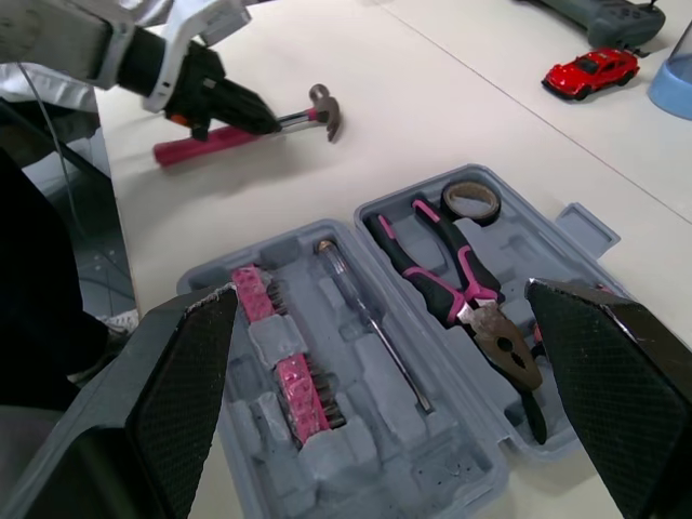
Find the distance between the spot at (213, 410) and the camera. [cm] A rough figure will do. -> Its depth is about 8cm.
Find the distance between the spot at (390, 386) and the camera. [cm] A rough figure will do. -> Its depth is about 23cm.
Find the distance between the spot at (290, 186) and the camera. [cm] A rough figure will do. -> Its depth is about 36cm.
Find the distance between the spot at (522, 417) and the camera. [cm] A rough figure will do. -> Its depth is about 22cm.
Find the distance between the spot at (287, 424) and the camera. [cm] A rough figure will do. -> Its depth is about 22cm.
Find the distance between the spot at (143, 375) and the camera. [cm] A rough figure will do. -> Its depth is about 6cm.
